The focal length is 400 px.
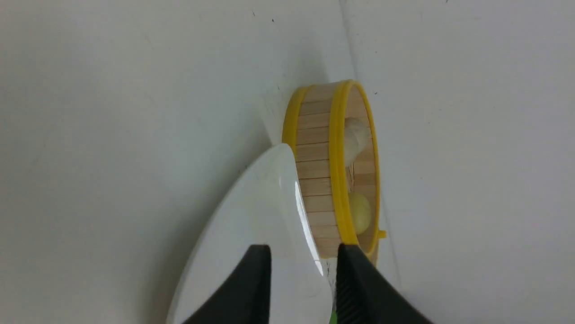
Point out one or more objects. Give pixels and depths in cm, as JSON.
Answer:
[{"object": "yellow bun", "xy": [360, 212], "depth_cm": 55.5}]

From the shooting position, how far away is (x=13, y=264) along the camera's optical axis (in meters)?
0.161

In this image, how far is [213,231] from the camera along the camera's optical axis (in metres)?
0.286

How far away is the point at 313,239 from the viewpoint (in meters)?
0.457

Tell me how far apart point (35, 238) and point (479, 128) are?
0.809 meters

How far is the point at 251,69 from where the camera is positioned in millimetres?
375

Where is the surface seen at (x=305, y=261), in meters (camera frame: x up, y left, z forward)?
(-0.106, -0.018, 0.455)

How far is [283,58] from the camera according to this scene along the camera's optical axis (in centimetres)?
45.7

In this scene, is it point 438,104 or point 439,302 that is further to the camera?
point 439,302

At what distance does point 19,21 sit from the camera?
17.0 cm

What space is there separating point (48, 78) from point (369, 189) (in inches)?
19.07

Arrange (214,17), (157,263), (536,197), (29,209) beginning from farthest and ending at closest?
(536,197) > (214,17) > (157,263) > (29,209)

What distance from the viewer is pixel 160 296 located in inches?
9.43

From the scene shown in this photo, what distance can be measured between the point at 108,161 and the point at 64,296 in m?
0.067

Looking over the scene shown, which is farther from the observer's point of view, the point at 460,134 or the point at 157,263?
the point at 460,134

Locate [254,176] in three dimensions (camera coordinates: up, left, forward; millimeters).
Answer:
(-8, 30, 352)

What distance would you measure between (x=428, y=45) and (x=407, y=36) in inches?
1.71

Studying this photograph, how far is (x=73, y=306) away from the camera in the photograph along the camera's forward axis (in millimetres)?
185
